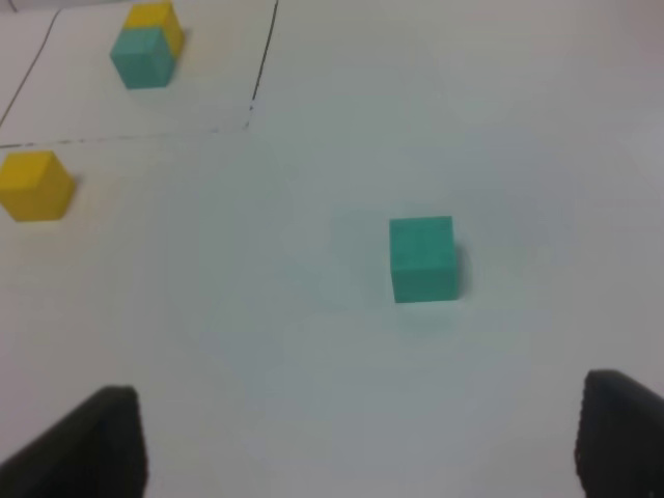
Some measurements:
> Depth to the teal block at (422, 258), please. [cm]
About 39.2 cm
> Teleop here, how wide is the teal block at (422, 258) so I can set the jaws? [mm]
About 42 mm
